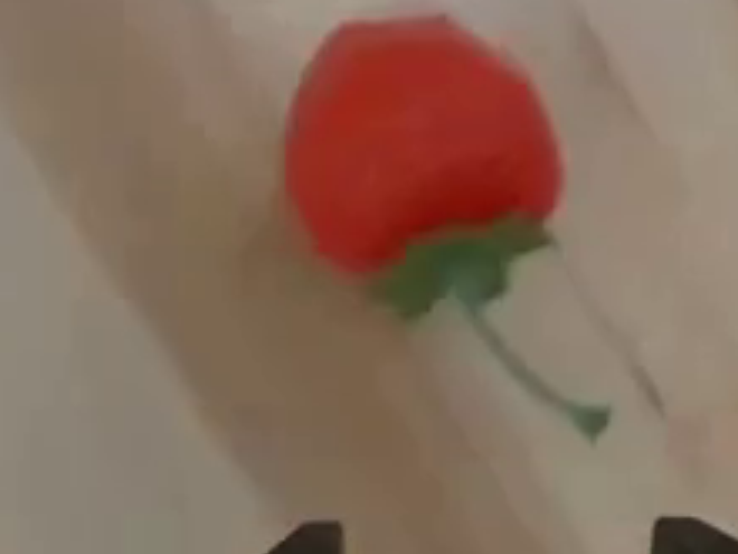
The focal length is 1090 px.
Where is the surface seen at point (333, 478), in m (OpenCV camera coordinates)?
(-0.006, 0.035, 0.186)

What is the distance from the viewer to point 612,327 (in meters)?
0.188

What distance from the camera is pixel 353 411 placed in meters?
0.185

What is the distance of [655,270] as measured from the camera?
188mm

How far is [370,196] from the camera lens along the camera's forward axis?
0.494 ft

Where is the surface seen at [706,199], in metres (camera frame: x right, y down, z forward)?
(0.058, -0.013, 0.188)

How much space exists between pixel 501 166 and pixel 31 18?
0.081m

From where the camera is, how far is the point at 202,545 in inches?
7.27

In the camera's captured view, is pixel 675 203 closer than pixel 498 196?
No

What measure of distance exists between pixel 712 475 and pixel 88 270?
0.114 metres

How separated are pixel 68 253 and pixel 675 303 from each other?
4.05 inches

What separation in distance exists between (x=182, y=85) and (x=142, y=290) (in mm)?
34

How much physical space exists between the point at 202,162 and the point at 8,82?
1.30 inches

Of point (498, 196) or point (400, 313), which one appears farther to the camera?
point (400, 313)

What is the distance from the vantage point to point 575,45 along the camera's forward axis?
0.184 m

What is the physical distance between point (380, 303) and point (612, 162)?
4.6 cm

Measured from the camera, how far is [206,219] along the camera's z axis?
0.596 feet

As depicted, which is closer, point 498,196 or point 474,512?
point 498,196

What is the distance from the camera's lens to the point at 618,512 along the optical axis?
19.0 centimetres

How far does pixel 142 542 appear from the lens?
184 mm

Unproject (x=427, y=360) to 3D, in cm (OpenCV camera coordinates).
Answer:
(1.0, 1.5, 18.6)
